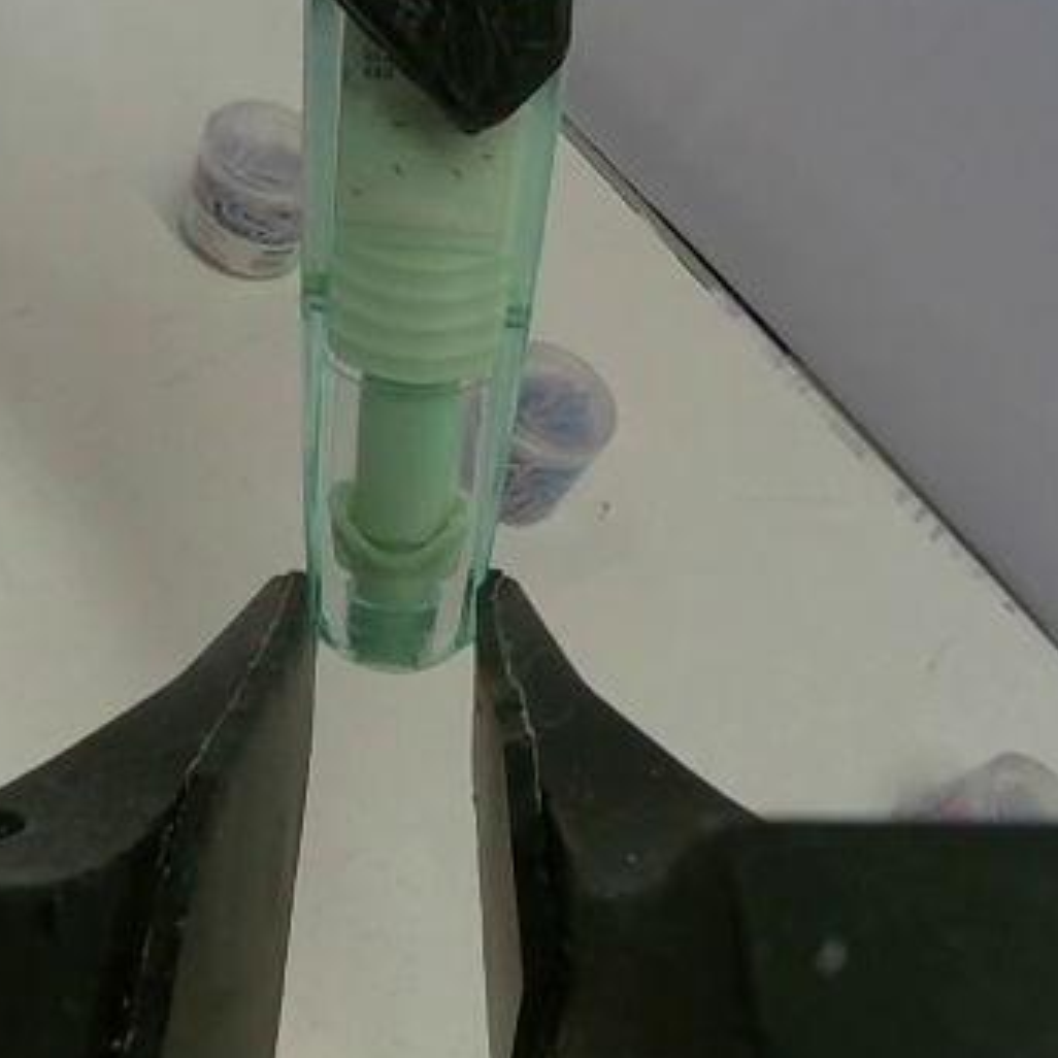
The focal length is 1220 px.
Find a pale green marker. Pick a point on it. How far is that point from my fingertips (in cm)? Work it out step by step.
Where the fingertips would meet: at (395, 605), depth ~ 14.9 cm
Pale green marker: at (422, 252), depth ~ 12.2 cm
Forward = object depth - fingertip depth = 12.2 - 14.9 = -2.7 cm
Right of the fingertips ~ 0.4 cm
Down from the fingertips ~ -3.8 cm
Distance = sqrt(forward**2 + right**2 + down**2) = sqrt((-2.7)**2 + 0.4**2 + (-3.8)**2) = 4.7 cm
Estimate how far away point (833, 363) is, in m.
0.677
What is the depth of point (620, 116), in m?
0.728
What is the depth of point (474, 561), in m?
0.143
